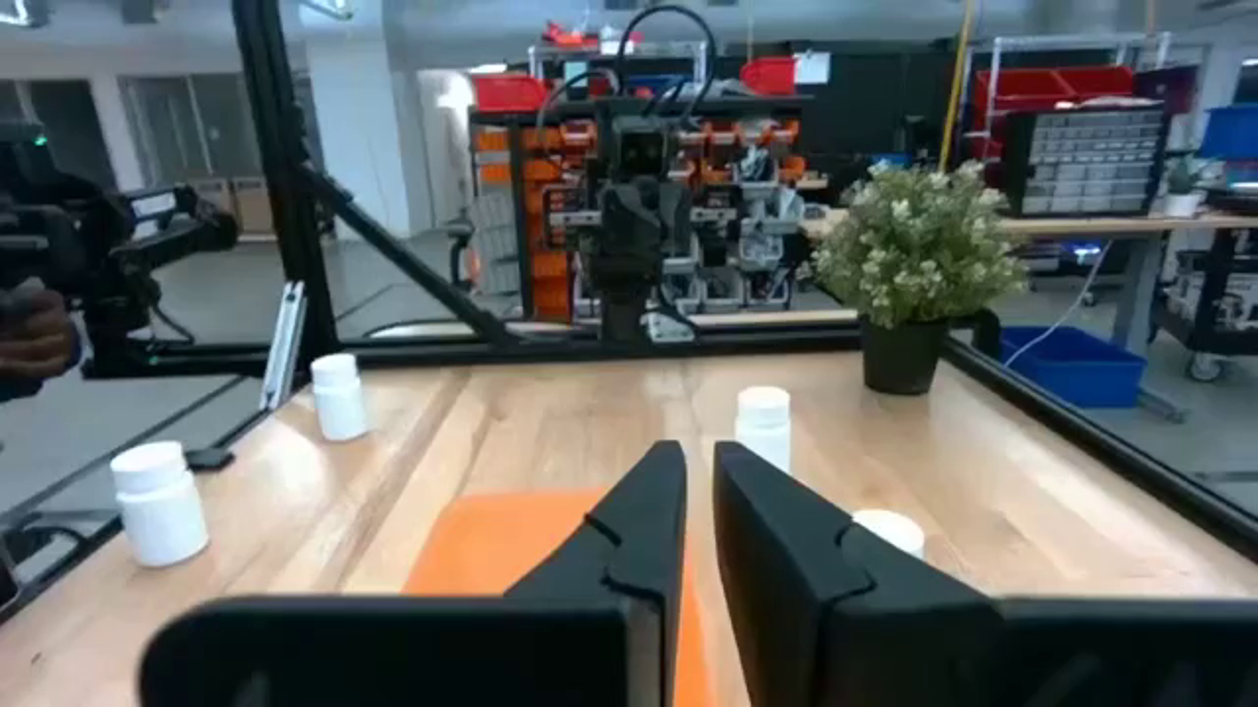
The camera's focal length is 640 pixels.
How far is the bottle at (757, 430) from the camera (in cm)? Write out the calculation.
Actual size ≈ 3.8 cm
Edges: (736, 430), (791, 430)
Apparent size = 791 - 736 = 55 px
Depth = focal length * actual size / apparent size = 640 * 3.8 / 55 = 44.2 cm
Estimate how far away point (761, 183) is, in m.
2.169
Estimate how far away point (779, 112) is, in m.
2.166
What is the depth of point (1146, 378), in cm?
272.2
